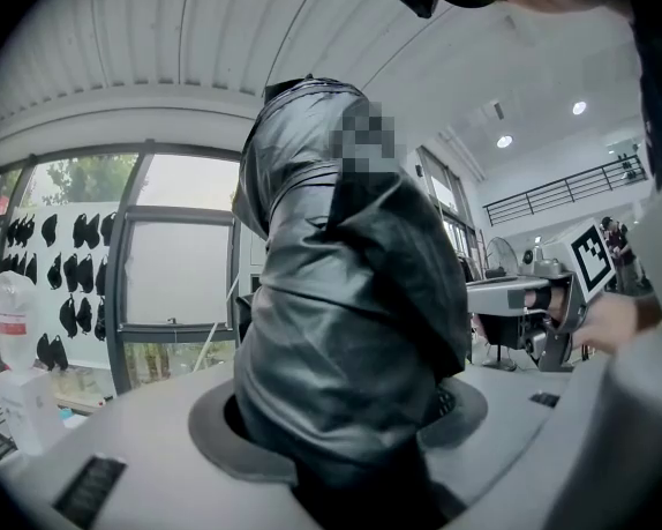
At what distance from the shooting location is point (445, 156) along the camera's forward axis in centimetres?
406.0

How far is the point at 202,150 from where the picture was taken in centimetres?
123.2

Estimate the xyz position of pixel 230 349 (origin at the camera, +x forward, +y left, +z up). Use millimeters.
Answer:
(1150, 769, -632)

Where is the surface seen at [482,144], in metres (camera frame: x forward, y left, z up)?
(3.653, -4.640, 3.781)

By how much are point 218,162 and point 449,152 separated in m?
5.659

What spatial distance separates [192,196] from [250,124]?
77.2 cm

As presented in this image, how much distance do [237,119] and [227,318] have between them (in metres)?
1.580

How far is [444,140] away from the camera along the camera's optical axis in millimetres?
3594

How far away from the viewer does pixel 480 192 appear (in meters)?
4.797

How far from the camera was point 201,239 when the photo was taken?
1.161 m

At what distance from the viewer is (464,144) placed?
3.692m

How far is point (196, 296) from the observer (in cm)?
108.6

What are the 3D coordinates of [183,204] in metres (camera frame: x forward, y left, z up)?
(1.135, 1.180, 0.479)

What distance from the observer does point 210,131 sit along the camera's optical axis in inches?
43.16

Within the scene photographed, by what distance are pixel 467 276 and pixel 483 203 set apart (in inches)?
194.41

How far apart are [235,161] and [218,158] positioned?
16.4 centimetres

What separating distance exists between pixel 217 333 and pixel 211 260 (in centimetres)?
53.0

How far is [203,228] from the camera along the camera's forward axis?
1177 millimetres
